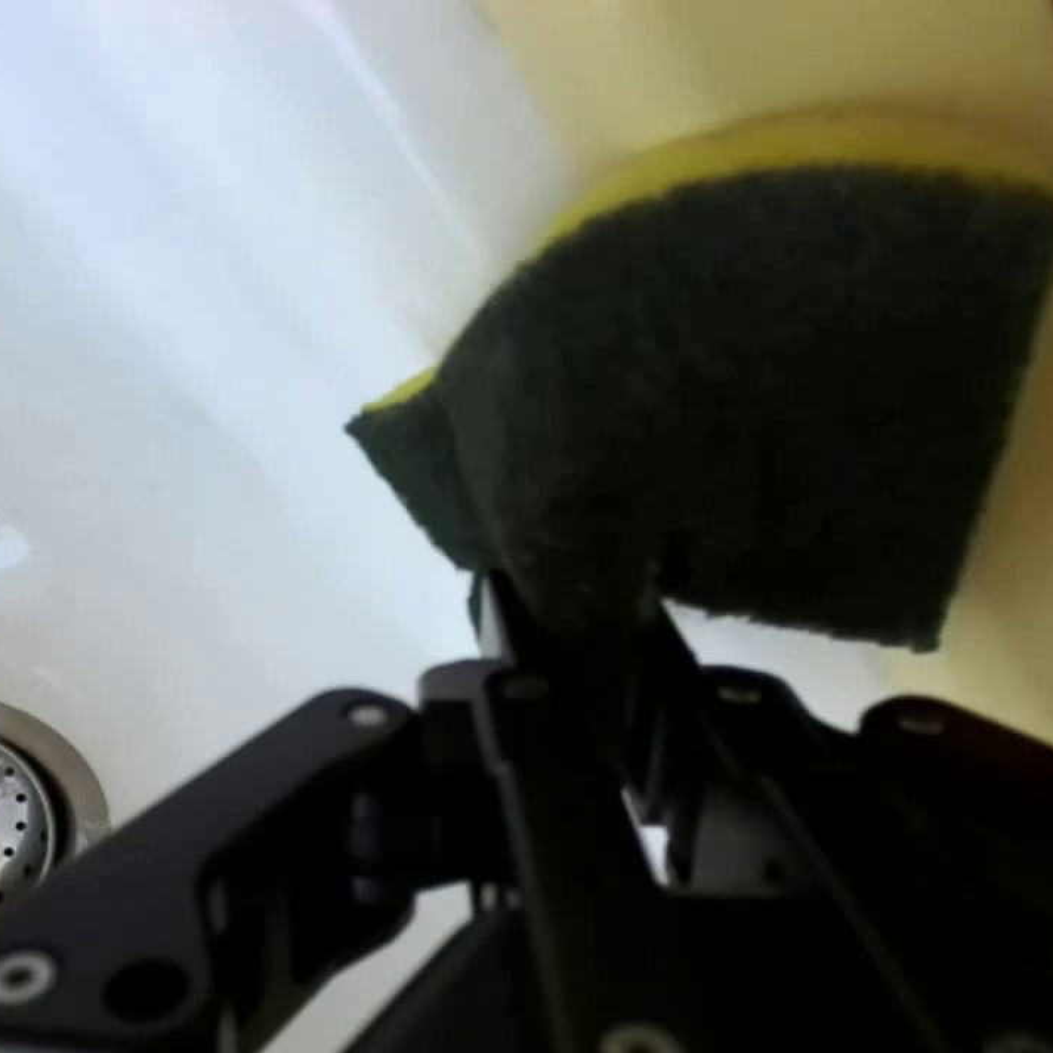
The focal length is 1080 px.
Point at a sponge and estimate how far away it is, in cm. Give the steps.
Pixel: (704, 419)
Edge pixels: (617, 626), (771, 118)
Span in pixels = sqrt((771 - 617)^2 + (626 - 118)^2) = 531 px
True span ≈ 6.7 cm
Distance = focal length * true span / span in pixels = 1080 * 6.7 / 531 = 13.6 cm
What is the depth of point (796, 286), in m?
0.125
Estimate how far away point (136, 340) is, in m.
0.305
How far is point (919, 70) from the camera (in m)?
0.133
